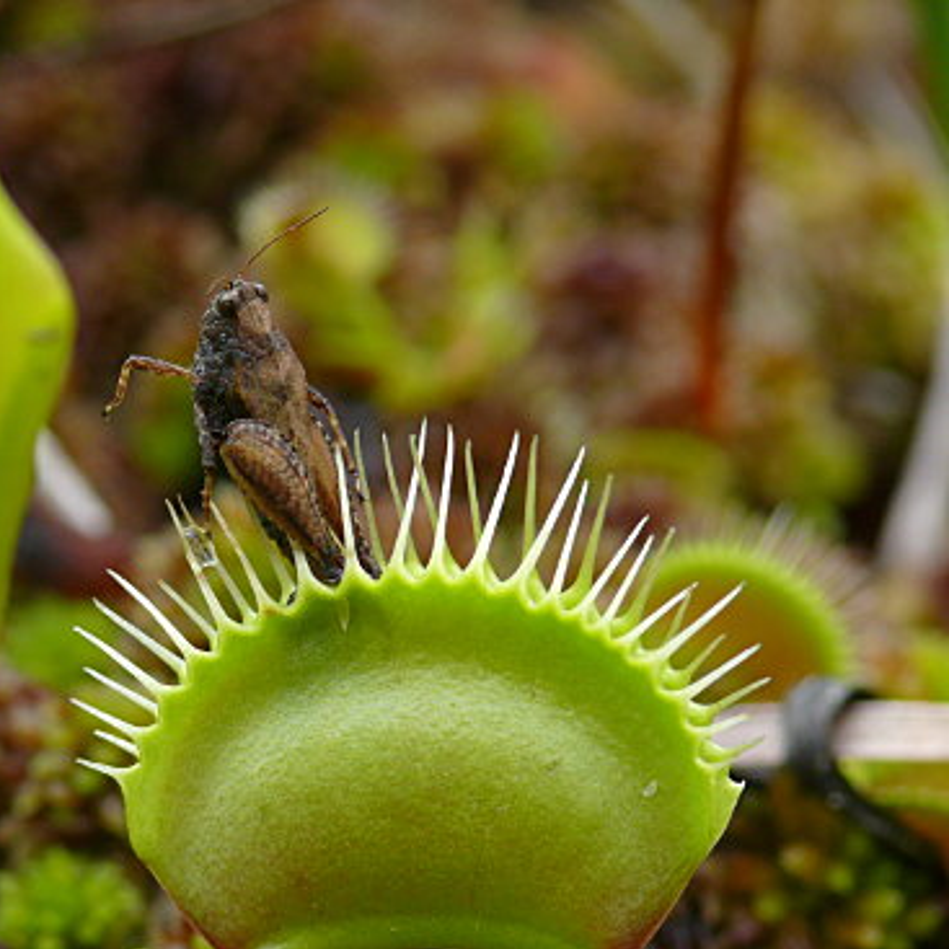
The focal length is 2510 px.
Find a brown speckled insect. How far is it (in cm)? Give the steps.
Location: (267, 427)
Edges: (208, 306), (342, 572)
Size in pixels = √((342 - 208)² + (572 - 306)²) = 298 px
True size ≈ 1.1 cm
Depth = focal length × true size / size in pixels = 2510 × 1.1 / 298 = 9.3 cm
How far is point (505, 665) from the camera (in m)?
0.09
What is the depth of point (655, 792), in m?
0.09
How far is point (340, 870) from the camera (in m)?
0.09
